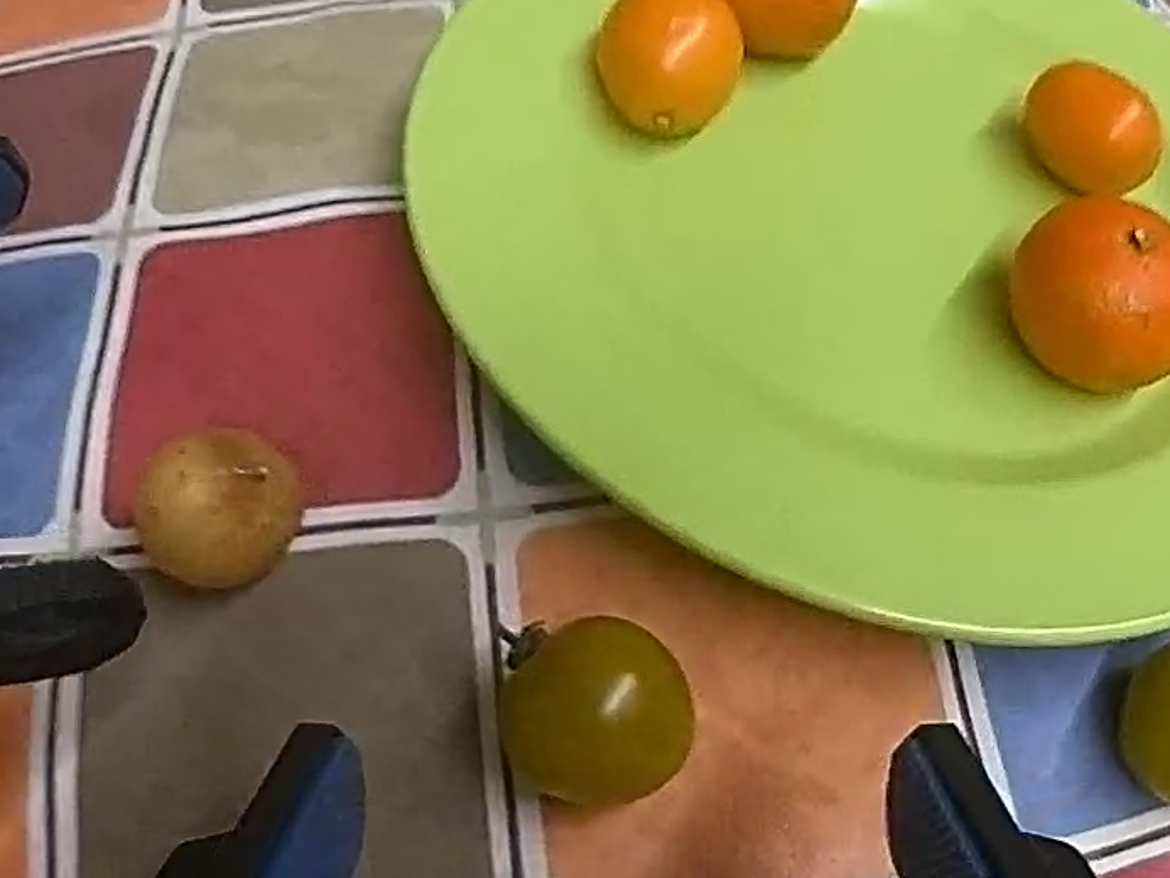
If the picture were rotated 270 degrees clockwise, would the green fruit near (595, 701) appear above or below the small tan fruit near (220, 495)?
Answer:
above
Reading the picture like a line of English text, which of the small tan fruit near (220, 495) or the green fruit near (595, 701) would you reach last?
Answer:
the green fruit
